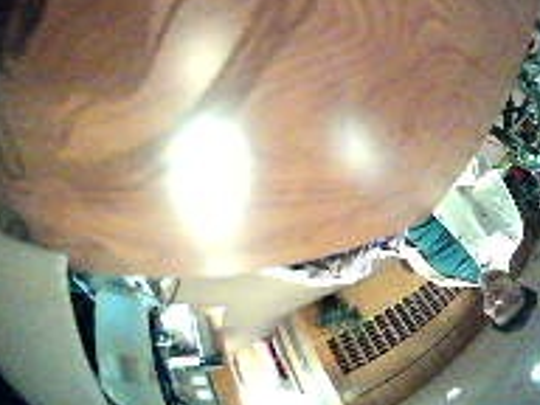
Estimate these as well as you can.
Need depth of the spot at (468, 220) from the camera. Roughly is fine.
54 centimetres
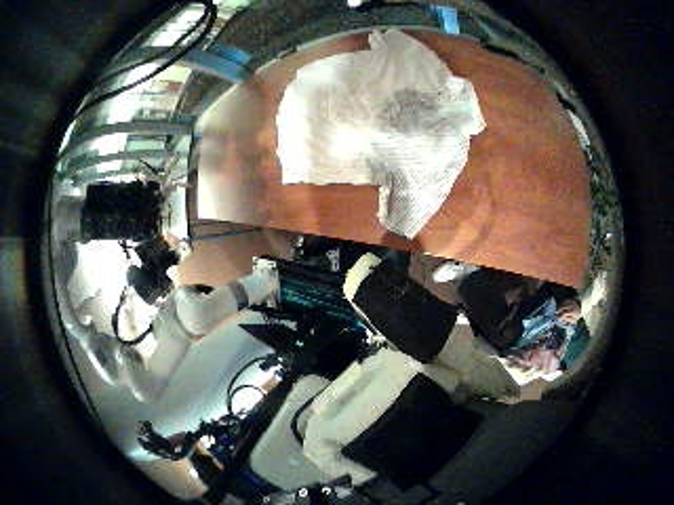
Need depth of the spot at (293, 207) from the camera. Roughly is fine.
39 centimetres
